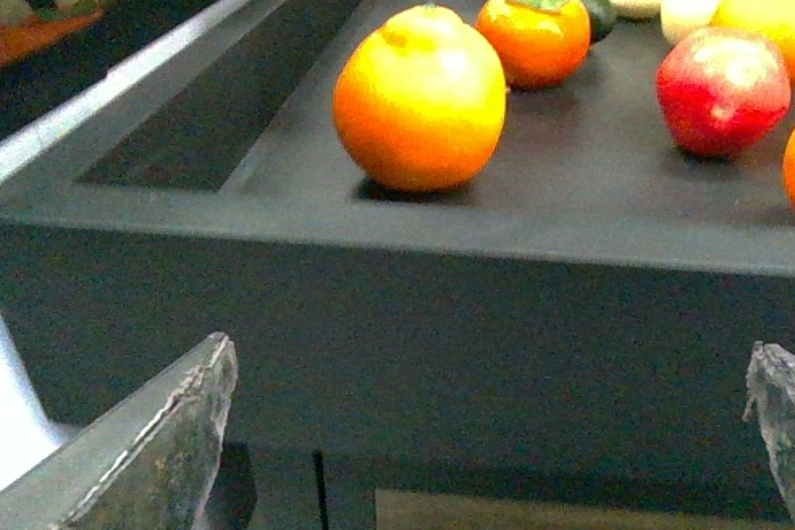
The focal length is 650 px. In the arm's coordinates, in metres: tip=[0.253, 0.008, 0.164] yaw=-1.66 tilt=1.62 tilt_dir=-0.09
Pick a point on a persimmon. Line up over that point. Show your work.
Persimmon: pixel (537, 33)
Going straight down, the gripper lands at: (478, 494)
Offset right in the picture ≈ 0.067 m
Offset up in the picture ≈ 0.384 m
Picture right, in the arm's axes = (cos(yaw), sin(yaw)) = (cos(-1.66), sin(-1.66)) = (-0.089, -0.996)
Picture up, in the arm's axes = (-sin(yaw), cos(yaw)) = (0.996, -0.089)
Move = offset right × picture right + offset up × picture up = 0.067 × (-0.089, -0.996) + 0.384 × (0.996, -0.089) = (0.377, -0.101) m
Target = tip + move = (0.253, 0.008) + (0.377, -0.101) = (0.630, -0.093) m
Length of the move = √(0.377² + (-0.101)²) = 0.390 m
Lined up already (within 0.02 m)? 0.390 ≥ 0.02, so no
